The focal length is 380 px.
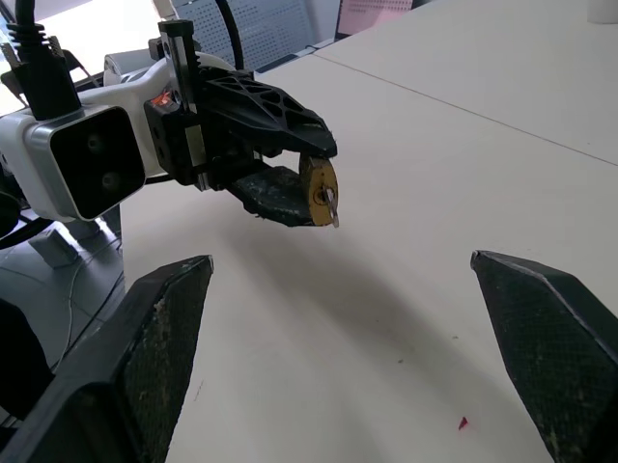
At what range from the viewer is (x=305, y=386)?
218mm

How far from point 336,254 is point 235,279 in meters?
0.08

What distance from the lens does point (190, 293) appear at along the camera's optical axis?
86 millimetres

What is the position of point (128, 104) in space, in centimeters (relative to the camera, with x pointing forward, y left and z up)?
(17.1, 8.1, 5.8)

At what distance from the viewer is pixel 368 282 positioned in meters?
0.27

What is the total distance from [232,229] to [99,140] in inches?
8.31

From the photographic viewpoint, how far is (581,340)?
0.203 feet

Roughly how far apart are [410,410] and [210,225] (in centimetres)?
25.5

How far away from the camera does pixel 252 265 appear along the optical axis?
31.1 centimetres

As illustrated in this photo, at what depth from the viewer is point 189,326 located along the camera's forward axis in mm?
85

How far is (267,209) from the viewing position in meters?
0.16

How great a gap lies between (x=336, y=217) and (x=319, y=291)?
0.432 ft

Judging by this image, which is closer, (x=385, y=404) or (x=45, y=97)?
(x=45, y=97)

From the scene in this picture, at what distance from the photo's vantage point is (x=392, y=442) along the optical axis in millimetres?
181

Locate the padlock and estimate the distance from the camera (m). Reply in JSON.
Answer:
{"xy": [319, 191], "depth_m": 0.141}

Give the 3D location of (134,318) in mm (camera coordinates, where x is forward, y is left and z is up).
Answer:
(65, 30, -15)

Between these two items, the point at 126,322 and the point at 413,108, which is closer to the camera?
the point at 126,322
